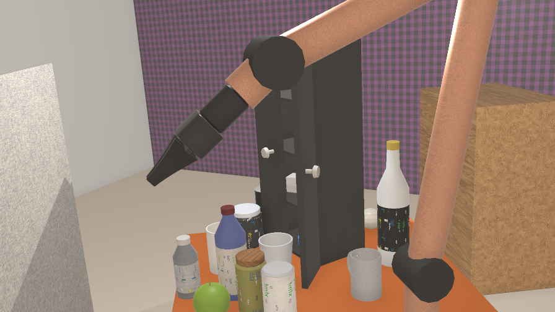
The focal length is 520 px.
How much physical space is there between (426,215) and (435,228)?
2.6 centimetres

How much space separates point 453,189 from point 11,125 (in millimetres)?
894

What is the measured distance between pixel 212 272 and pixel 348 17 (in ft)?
2.52

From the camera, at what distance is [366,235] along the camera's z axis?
4.752 ft

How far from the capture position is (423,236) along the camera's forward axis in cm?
87.7

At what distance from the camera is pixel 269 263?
3.442 ft

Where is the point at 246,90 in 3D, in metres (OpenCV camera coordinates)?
(-0.044, -0.093, 0.745)

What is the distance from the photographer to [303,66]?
74.4 cm

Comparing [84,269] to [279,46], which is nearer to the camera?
[279,46]

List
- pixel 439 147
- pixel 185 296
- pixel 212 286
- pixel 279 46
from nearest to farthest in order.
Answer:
pixel 279 46
pixel 439 147
pixel 212 286
pixel 185 296

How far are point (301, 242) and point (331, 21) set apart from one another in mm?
555

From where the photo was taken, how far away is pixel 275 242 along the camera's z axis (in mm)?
1221

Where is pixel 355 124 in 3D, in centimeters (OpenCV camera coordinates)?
(18.7, -7.7, 126.2)

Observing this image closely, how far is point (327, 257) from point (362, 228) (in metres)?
0.12

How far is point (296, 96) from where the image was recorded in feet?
3.51

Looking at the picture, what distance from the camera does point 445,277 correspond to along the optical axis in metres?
0.88

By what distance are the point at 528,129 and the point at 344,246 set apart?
1.57 meters

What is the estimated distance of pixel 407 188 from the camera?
1226 mm

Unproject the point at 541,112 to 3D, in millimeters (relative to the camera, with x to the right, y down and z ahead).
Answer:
(1235, -204, 2454)

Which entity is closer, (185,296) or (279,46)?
(279,46)

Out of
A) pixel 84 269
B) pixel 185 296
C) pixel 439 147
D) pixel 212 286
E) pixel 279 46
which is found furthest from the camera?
pixel 84 269

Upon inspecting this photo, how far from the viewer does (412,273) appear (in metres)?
0.87

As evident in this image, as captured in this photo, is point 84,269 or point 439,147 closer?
point 439,147
